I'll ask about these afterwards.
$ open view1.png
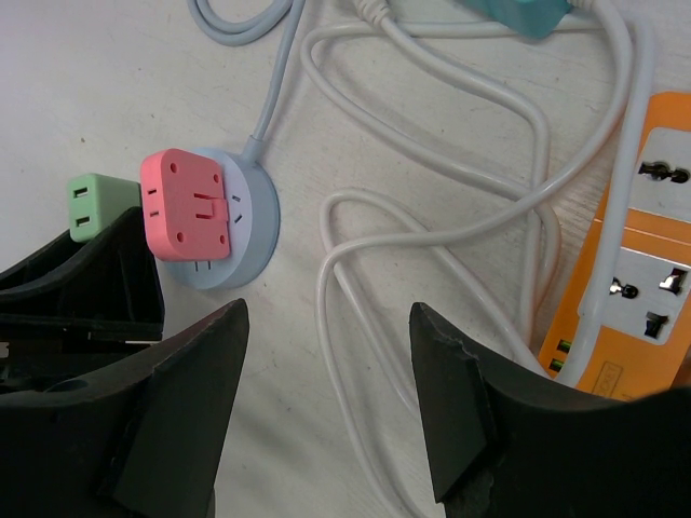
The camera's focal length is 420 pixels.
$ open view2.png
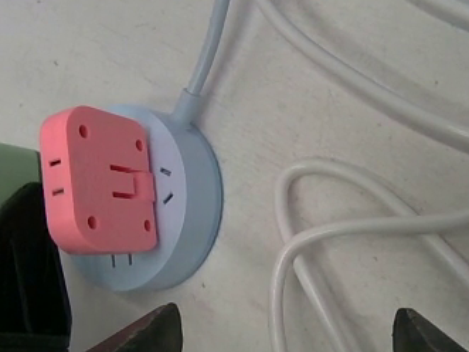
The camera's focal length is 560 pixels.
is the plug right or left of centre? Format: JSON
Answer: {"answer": "left"}
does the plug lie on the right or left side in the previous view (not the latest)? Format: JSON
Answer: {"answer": "left"}
